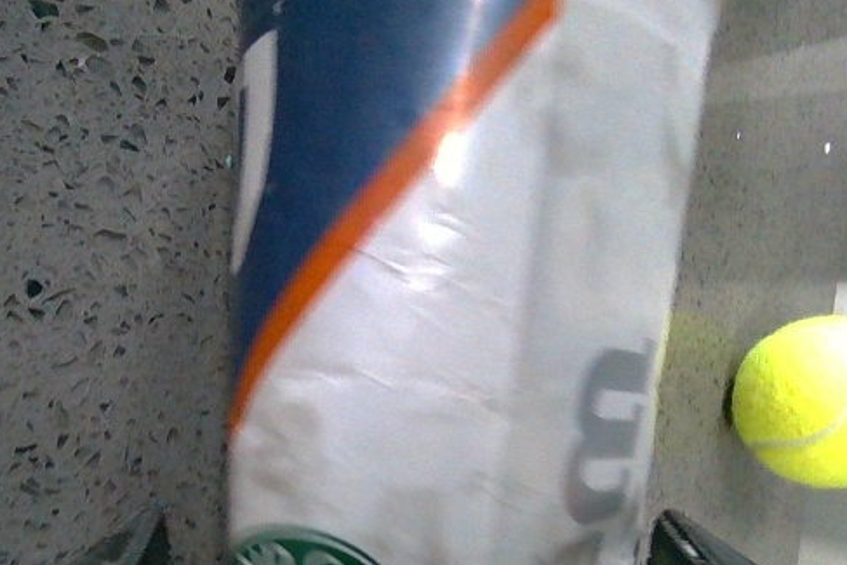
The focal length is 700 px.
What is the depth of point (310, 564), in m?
0.076
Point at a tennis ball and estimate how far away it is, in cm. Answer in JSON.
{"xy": [814, 397], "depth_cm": 25.1}
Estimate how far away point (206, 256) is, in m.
0.125
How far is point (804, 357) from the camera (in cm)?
25.8
